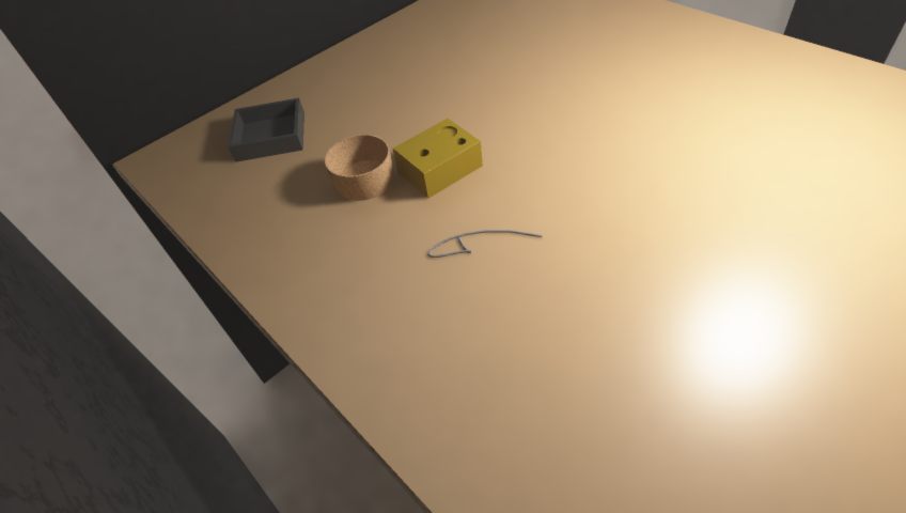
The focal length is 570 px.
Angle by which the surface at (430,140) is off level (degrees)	0°
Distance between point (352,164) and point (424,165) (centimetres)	14.3 centimetres
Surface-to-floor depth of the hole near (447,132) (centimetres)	0.4 centimetres
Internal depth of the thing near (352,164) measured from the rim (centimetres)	4.4 centimetres
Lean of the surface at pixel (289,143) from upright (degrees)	0°
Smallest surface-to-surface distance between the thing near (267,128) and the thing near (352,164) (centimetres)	9.4 centimetres
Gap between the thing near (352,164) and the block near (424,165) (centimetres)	0.5 centimetres
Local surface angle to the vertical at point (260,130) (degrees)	90°
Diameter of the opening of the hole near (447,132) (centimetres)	2.9 centimetres
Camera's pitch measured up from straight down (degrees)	41°
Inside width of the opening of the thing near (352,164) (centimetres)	9.0 centimetres
